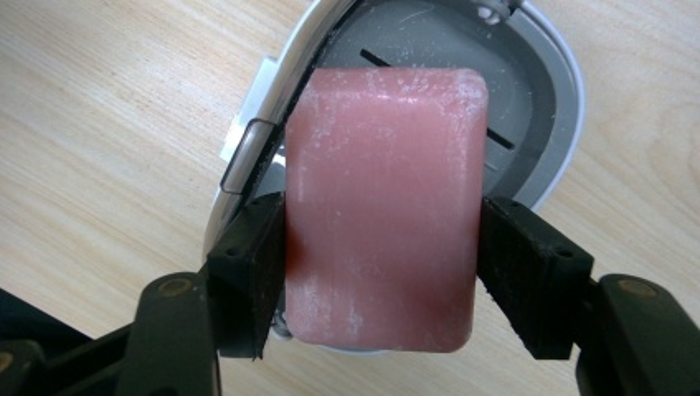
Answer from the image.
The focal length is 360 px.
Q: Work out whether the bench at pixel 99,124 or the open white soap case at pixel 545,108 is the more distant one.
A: The bench is deeper.
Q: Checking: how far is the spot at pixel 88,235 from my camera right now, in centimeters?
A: Around 19.2 centimeters.
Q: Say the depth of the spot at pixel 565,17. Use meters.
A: 0.131 meters.
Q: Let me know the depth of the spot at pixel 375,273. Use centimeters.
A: Estimated at 8.9 centimeters.
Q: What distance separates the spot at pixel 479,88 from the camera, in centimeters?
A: 8.2 centimeters.
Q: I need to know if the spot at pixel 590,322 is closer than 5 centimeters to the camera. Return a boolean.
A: false
